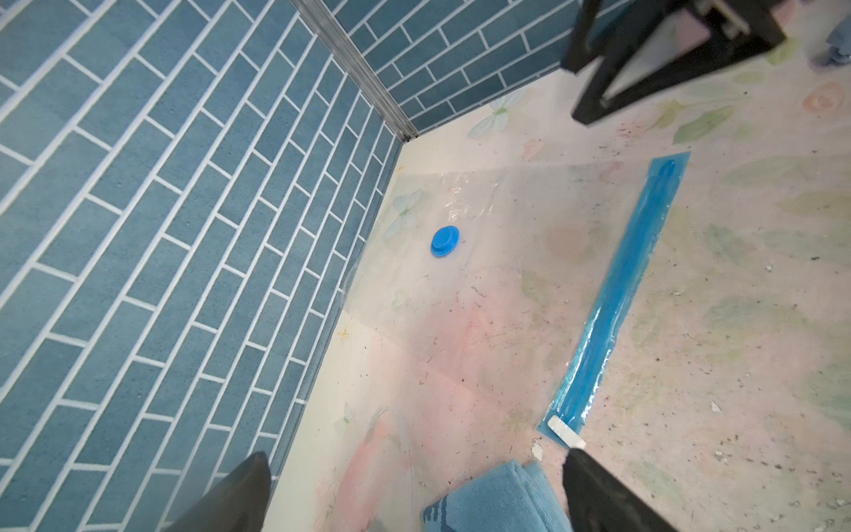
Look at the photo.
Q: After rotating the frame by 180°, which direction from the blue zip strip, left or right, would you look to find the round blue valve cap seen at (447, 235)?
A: Right.
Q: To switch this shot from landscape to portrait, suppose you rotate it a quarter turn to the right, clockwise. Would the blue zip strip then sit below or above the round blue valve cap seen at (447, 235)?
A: Below.
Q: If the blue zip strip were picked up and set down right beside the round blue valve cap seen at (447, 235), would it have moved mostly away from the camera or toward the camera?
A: Away from the camera.
